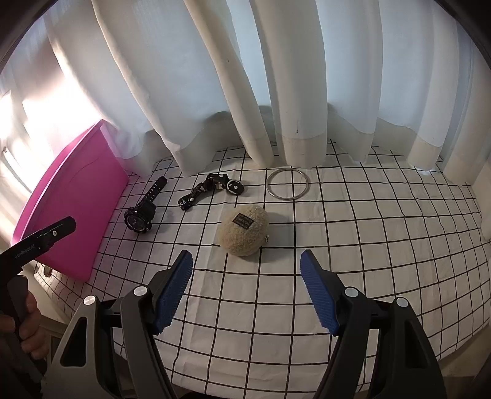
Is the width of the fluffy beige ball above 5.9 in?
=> no
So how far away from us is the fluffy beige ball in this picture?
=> approximately 9 in
